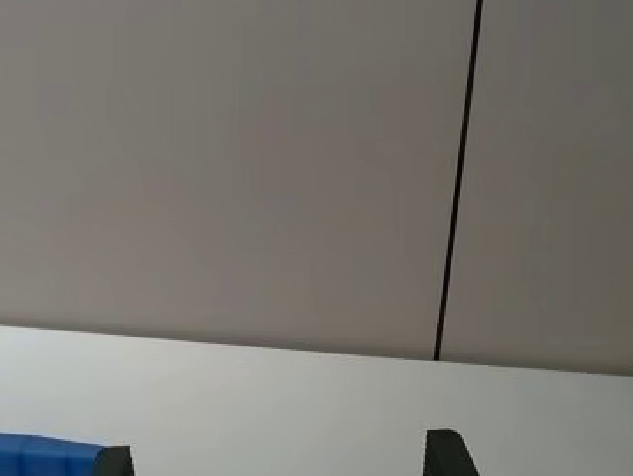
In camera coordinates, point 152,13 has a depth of 465 mm.
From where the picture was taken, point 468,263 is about 519 mm away.
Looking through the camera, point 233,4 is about 461 mm away.
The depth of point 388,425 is 457 mm.
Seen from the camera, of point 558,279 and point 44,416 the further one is point 558,279.
